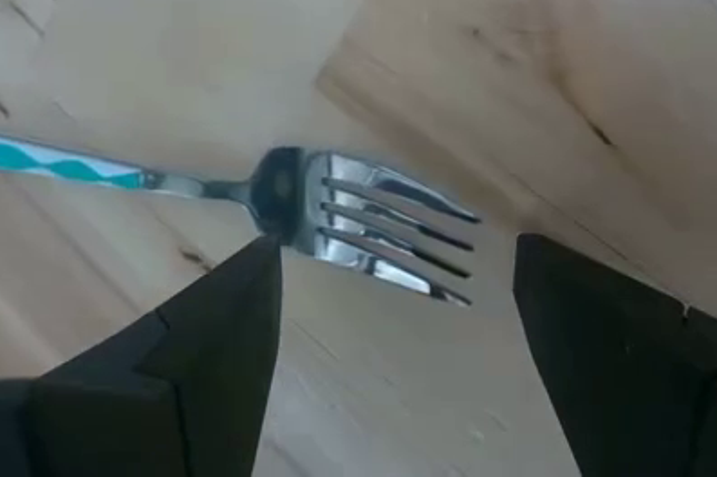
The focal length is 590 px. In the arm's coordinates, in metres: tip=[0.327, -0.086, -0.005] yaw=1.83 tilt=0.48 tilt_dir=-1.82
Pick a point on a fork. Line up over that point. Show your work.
Fork: pixel (197, 187)
Spot straight below the gripper: (415, 243)
Gap right in the picture ≈ -0.052 m
Gap up in the picture ≈ 0.008 m
Picture right, in the arm's axes = (cos(yaw), sin(yaw)) = (cos(1.83), sin(1.83)) = (-0.256, 0.967)
Picture up, in the arm's axes = (-sin(yaw), cos(yaw)) = (-0.967, -0.256)
Move = gap right × picture right + gap up × picture up = -0.052 × (-0.256, 0.967) + 0.008 × (-0.967, -0.256) = (0.006, -0.052) m
New position = tip + move = (0.327, -0.086) + (0.006, -0.052) = (0.333, -0.138) m
Length of the move = √(0.006² + (-0.052)²) = 0.052 m
Lined up to begin with (within 0.02 m)? 0.052 ≥ 0.02, so no
